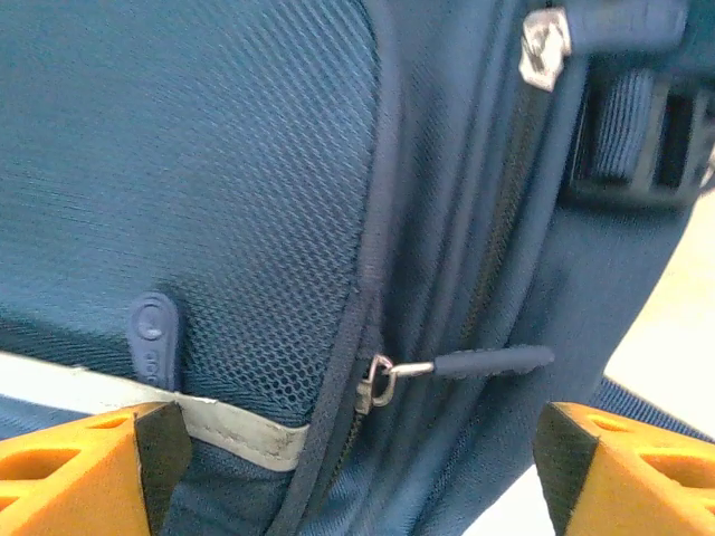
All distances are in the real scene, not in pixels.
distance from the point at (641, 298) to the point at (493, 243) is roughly 44 mm
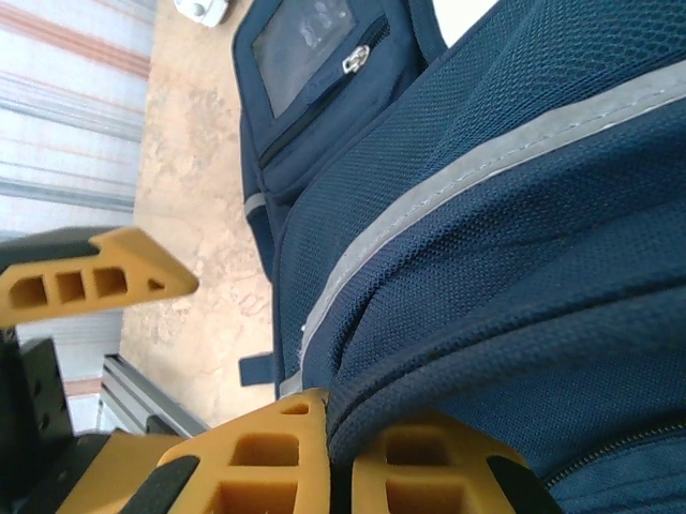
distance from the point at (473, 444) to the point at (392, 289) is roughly 31 mm
